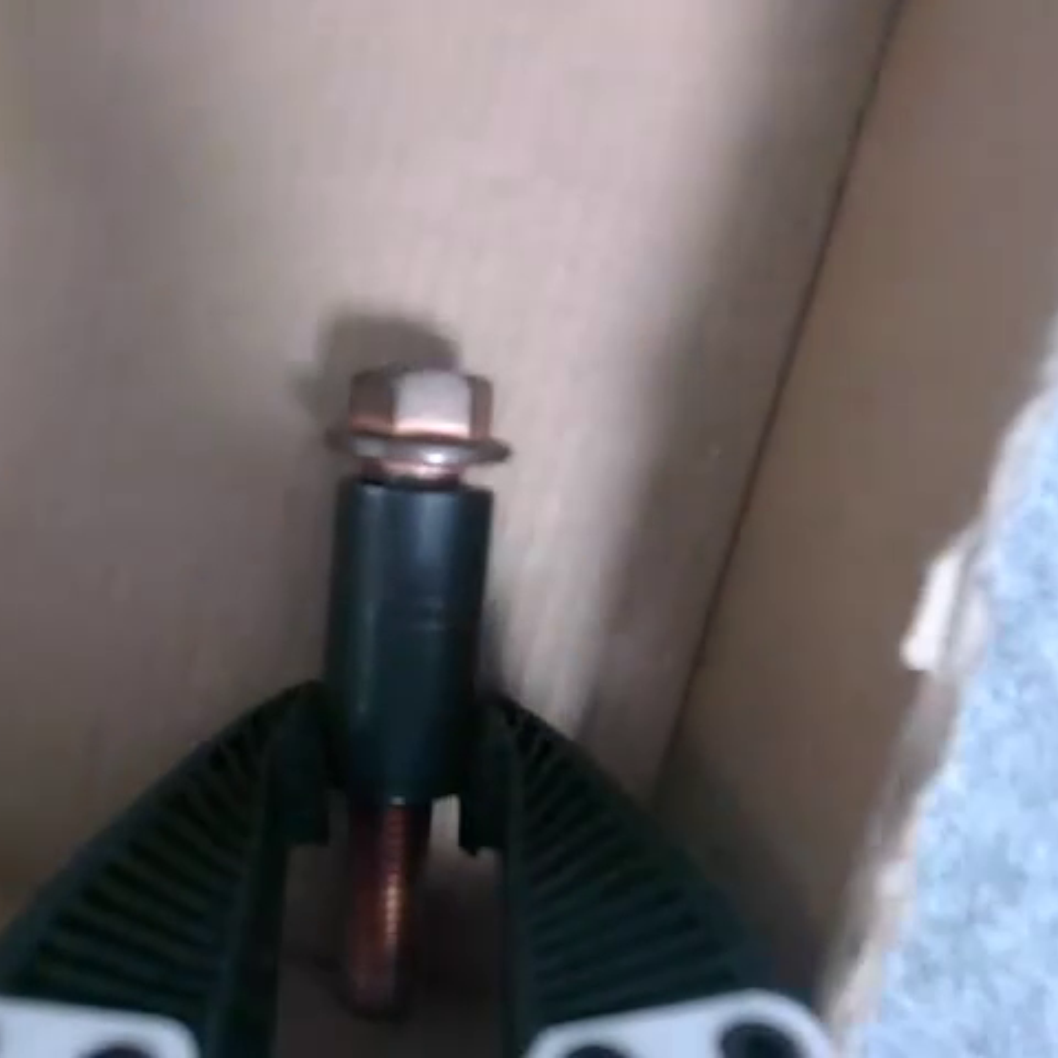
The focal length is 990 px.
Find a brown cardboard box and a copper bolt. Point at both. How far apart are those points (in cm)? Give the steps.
Brown cardboard box: at (62, 263), depth ≈ 13.0 cm
Copper bolt: at (386, 836), depth ≈ 11.6 cm
Offset across the image ≈ 8.3 cm
Depth offset = 13.0 − 11.6 = 1.4 cm
Distance = √(offset across the image² + depth offset²) = √(8.3² + 1.4²) = 8.4 cm
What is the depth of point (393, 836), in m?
0.116
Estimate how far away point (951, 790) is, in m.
0.137
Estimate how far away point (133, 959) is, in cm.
8.2
